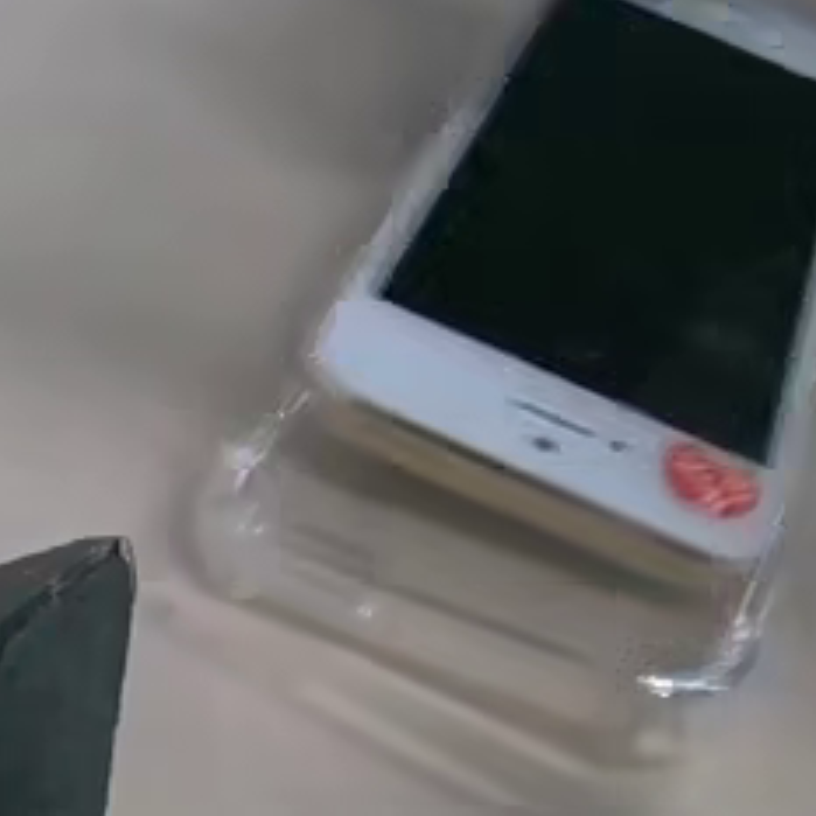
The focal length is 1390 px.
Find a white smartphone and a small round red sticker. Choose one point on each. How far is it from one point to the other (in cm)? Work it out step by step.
White smartphone: pixel (590, 299), depth ≈ 16.2 cm
Small round red sticker: pixel (709, 481), depth ≈ 14.6 cm
Gap in the image plane ≈ 2.4 cm
Depth gap = 16.2 − 14.6 = 1.6 cm
Straight-line distance = √(gap in the image plane² + depth gap²) = √(2.4² + 1.6²) = 2.9 cm
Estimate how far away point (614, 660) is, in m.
0.142
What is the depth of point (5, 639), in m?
0.078
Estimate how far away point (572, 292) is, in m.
0.161
